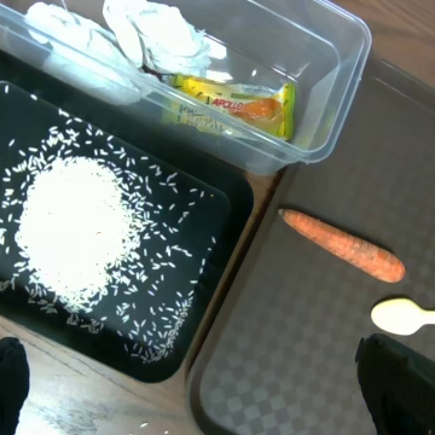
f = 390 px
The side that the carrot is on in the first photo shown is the right.
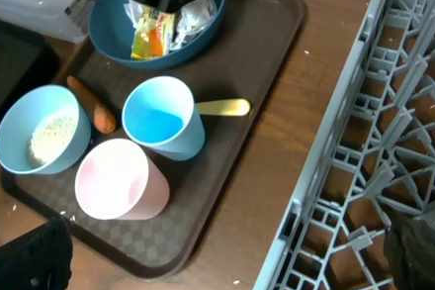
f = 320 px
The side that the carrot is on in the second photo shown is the left.
